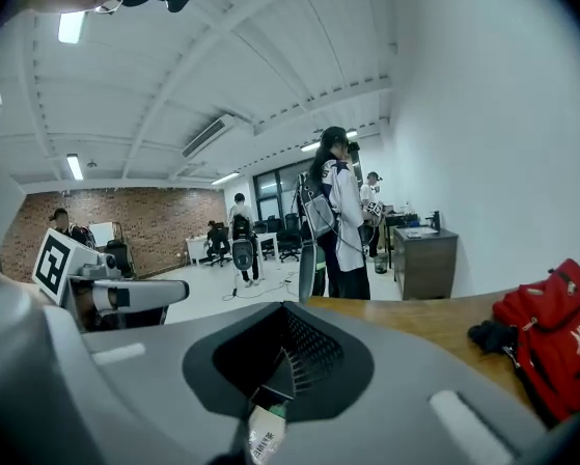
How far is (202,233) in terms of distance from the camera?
4831 millimetres

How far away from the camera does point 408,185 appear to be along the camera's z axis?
2124mm

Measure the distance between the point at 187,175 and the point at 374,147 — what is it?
16.040 feet

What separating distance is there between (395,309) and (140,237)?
16.808 feet

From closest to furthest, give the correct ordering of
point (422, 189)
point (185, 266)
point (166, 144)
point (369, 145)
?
point (422, 189) → point (166, 144) → point (369, 145) → point (185, 266)

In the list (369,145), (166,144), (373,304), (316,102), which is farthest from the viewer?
(369,145)

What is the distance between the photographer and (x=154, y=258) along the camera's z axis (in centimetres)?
346.1

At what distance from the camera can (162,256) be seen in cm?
366.5

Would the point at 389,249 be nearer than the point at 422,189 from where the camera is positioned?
No

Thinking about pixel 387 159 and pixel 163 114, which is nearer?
pixel 163 114

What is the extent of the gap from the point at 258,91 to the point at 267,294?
9.457ft

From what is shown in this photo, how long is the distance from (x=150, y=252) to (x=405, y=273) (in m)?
5.282

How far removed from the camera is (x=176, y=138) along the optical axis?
2339 millimetres

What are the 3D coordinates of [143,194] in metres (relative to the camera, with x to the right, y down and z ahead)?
(-4.039, -1.027, 3.289)

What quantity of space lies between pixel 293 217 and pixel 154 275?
4109 millimetres

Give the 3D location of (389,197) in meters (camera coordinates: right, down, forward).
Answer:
(2.155, -0.738, 3.033)

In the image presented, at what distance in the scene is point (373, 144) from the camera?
303.5 centimetres

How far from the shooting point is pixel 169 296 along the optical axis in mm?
122

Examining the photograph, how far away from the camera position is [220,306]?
1891 millimetres

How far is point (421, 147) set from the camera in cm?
133.5

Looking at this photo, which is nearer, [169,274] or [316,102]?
[316,102]

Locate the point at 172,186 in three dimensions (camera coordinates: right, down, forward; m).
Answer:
(-3.586, -1.402, 3.997)

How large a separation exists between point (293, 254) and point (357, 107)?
3336mm
